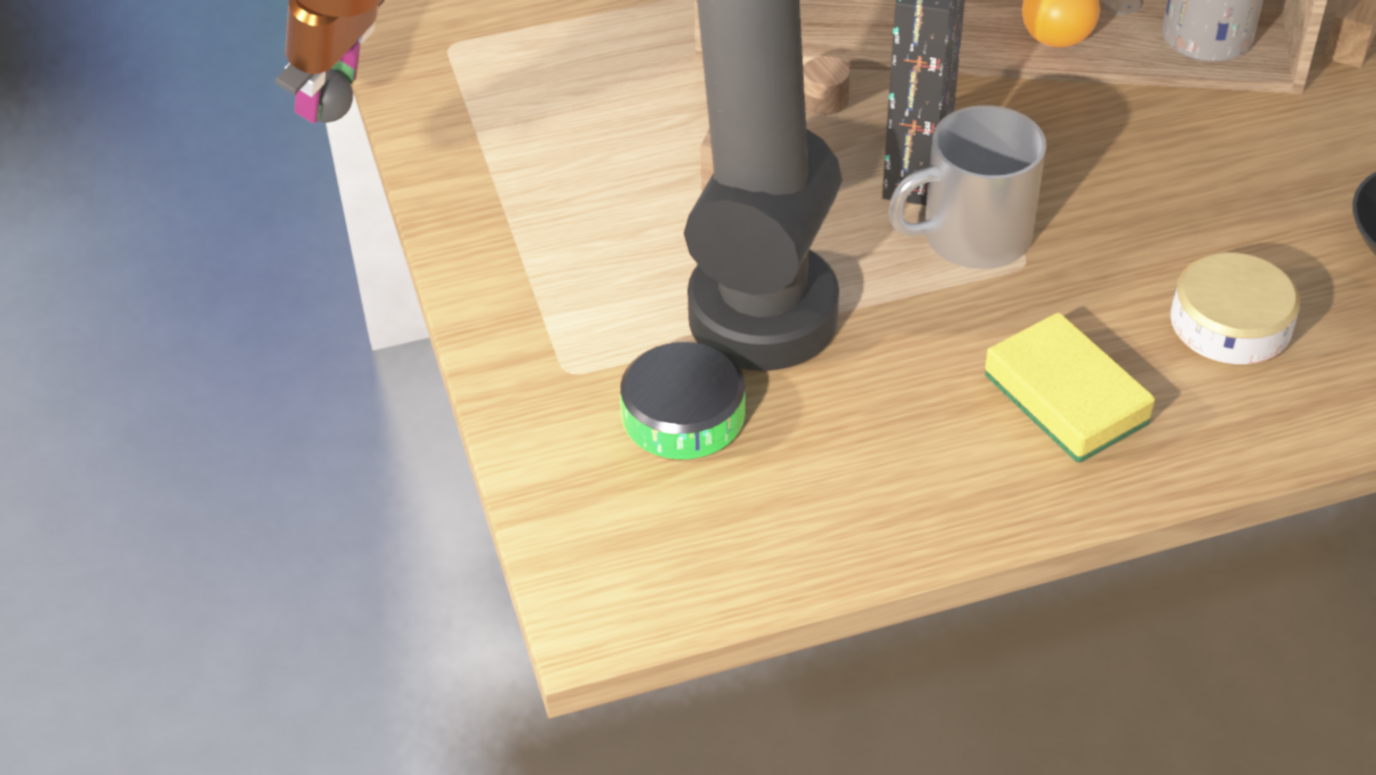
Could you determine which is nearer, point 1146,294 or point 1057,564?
point 1057,564

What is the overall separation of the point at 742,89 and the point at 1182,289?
1.211ft

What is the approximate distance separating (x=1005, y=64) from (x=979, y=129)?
6.64 inches

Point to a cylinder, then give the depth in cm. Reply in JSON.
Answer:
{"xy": [827, 85], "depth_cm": 155.3}

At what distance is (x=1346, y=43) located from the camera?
1.59 m

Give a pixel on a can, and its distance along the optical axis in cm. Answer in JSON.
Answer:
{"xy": [682, 400], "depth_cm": 132.1}

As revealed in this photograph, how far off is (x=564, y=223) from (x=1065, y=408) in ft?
1.35

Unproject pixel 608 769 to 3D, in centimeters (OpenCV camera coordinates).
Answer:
(-7.6, 36.9, 189.7)

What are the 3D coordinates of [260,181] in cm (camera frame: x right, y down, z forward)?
(-54.2, -26.1, 249.3)

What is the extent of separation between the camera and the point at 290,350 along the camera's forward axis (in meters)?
2.29

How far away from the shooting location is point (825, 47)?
1620 millimetres

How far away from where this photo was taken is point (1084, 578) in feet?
6.69

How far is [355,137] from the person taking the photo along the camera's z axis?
6.760ft

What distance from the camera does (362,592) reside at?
80.64 inches

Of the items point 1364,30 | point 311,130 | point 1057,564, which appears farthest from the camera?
point 311,130

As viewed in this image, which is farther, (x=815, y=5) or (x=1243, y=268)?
(x=815, y=5)

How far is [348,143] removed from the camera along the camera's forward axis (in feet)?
6.77

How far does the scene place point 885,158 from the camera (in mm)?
1475

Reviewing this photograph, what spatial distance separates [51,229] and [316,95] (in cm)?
117.9
